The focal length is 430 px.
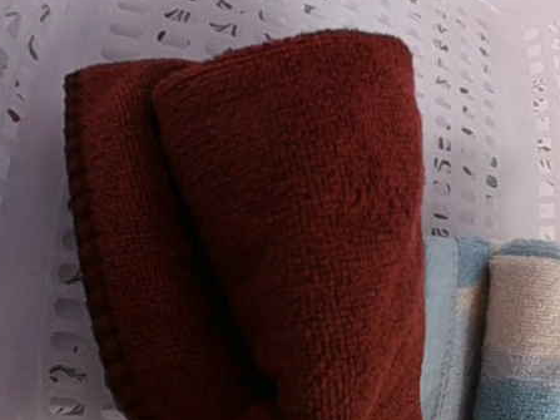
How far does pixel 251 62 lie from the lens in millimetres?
77

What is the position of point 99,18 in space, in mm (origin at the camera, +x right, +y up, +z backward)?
(-59, 62, -121)

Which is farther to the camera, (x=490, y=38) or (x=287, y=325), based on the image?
(x=490, y=38)

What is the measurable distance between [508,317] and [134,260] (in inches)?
4.73

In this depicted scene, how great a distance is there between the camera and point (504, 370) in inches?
4.86

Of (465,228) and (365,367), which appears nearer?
(365,367)

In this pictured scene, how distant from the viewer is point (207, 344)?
0.074 meters

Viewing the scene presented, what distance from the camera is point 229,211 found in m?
0.075

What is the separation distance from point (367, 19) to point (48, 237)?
143mm

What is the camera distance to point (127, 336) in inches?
2.84

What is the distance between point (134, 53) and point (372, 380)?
11.5 cm

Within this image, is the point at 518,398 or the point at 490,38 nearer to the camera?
the point at 518,398

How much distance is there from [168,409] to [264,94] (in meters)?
0.059

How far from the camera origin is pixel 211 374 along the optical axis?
7.3 centimetres

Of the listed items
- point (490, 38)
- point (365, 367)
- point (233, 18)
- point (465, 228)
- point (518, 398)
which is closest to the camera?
point (365, 367)

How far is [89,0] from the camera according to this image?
0.391 ft

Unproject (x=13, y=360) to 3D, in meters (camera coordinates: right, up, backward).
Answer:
(-0.076, -0.042, -0.100)

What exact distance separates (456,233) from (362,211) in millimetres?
114

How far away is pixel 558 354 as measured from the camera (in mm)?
115

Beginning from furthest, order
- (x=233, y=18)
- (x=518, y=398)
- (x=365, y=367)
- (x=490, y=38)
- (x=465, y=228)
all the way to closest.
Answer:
(x=490, y=38) > (x=465, y=228) > (x=233, y=18) > (x=518, y=398) > (x=365, y=367)

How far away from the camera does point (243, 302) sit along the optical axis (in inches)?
2.95

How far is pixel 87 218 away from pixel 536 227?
0.190m

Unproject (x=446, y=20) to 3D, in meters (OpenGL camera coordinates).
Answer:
(0.079, 0.091, -0.181)
